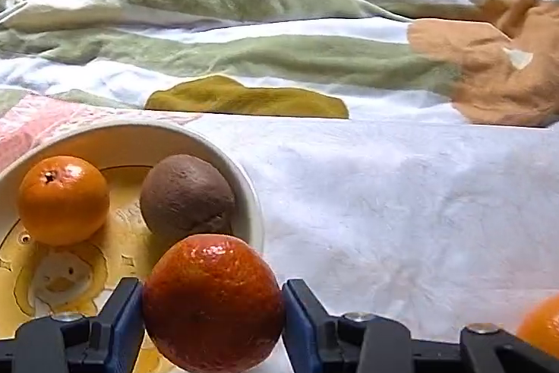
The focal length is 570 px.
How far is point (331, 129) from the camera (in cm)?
38.8
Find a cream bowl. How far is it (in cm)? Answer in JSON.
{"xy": [246, 216], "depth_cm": 30.5}
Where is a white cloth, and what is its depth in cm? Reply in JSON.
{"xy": [466, 223], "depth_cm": 30.5}
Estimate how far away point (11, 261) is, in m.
0.35
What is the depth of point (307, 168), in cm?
35.8
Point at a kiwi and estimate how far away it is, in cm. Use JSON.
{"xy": [187, 197], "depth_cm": 30.4}
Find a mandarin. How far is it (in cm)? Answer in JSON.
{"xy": [213, 303], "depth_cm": 12.4}
